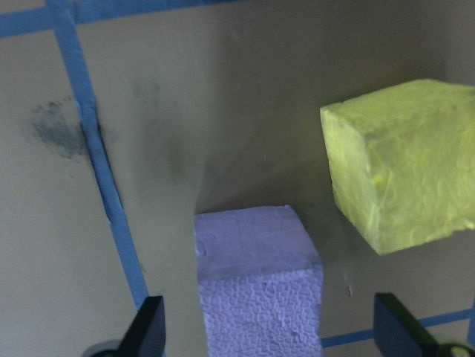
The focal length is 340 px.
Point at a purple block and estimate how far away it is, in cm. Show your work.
Position in the image: (256, 282)
Edge pixels: (198, 287), (323, 279)
Size in the image = √((323 - 198)² + (287 - 279)²) = 125 px
Real size ≈ 5.5 cm
Depth = focal length × real size / size in the image = 340 × 5.5 / 125 = 15.0 cm
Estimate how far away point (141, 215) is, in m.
0.200
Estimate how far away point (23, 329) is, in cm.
22.0
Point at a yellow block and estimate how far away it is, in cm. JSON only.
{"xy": [401, 172], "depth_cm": 14.2}
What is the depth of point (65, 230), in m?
0.199
